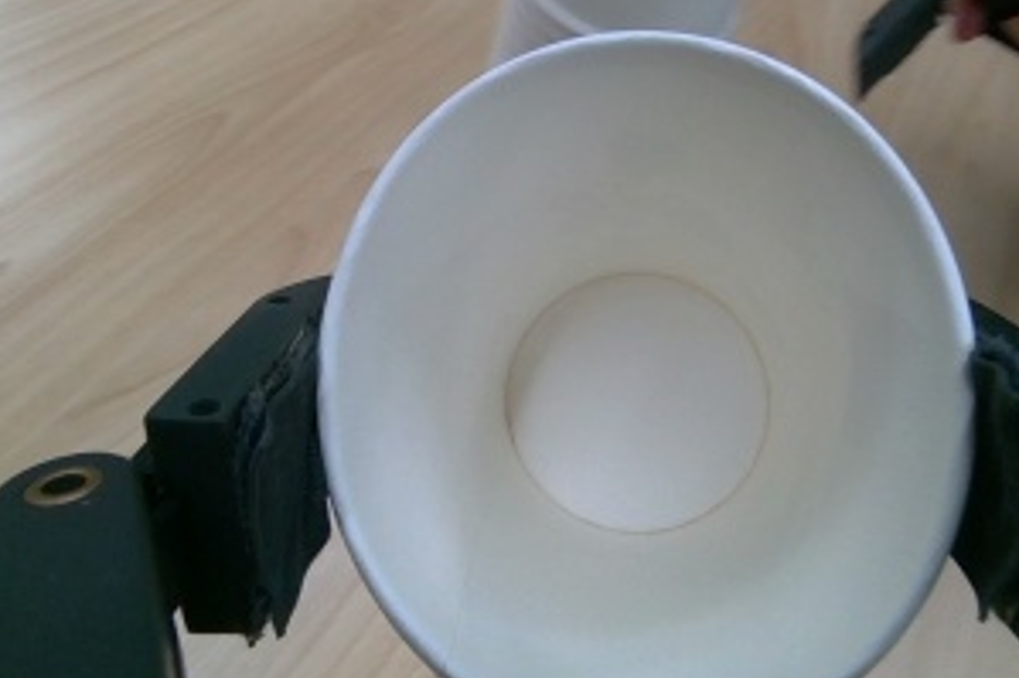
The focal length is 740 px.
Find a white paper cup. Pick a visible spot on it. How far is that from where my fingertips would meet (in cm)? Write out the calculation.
Where the fingertips would meet: pixel (597, 326), depth ≈ 11.2 cm
White paper cup: pixel (649, 332), depth ≈ 13.0 cm
Forward = object depth − fingertip depth = 13.0 − 11.2 = 1.8 cm
Right of the fingertips ≈ 1.1 cm
Down from the fingertips ≈ 0.1 cm
Distance = √(forward² + right² + down²) = √(1.8² + 1.1² + 0.1²) = 2.1 cm
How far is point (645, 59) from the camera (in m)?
0.090
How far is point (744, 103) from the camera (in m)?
0.092
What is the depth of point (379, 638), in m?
0.203
